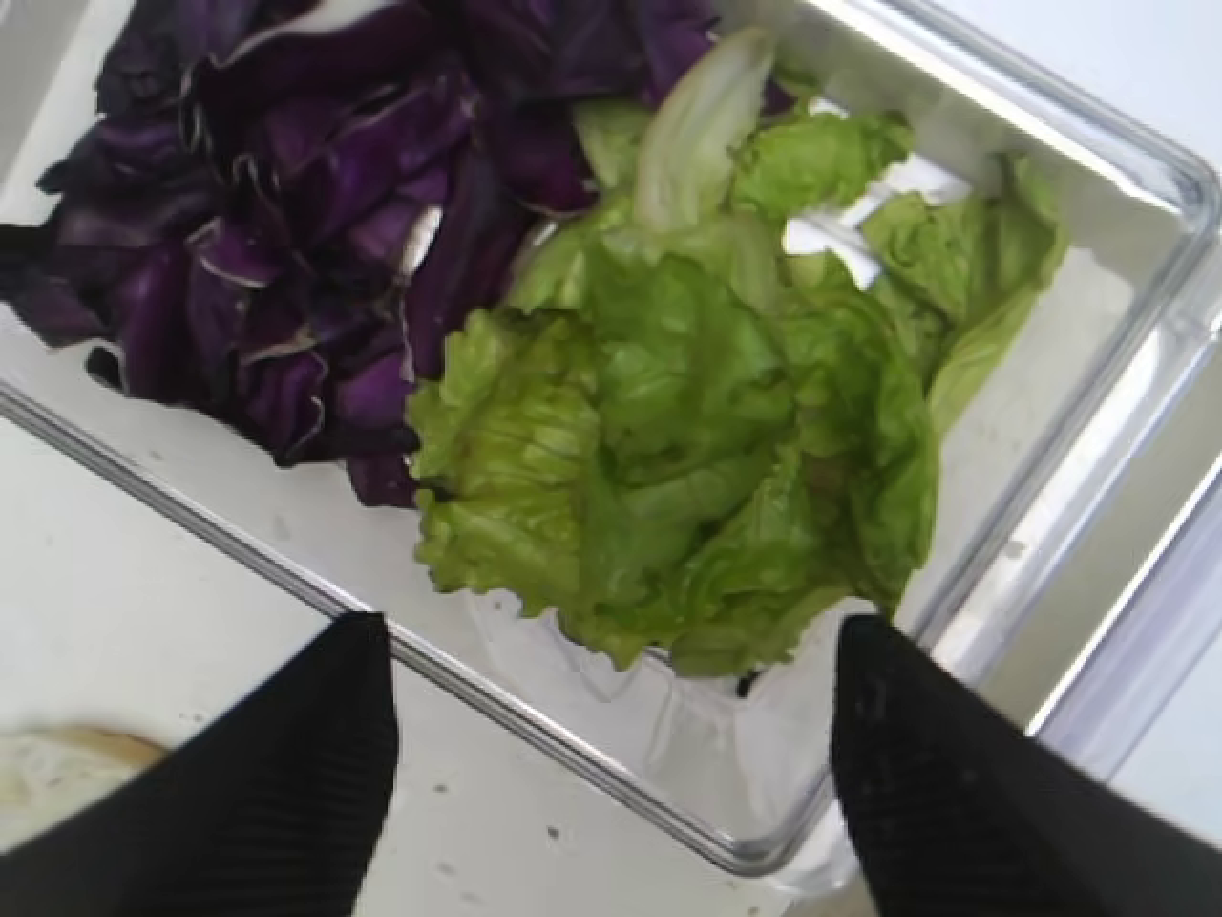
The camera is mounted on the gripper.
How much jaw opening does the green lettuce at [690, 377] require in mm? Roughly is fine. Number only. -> 32
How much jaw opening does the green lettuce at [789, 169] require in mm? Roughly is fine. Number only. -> 18
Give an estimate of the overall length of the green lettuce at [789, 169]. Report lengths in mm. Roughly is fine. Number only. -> 34
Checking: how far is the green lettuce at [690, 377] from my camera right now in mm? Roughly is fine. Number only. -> 162
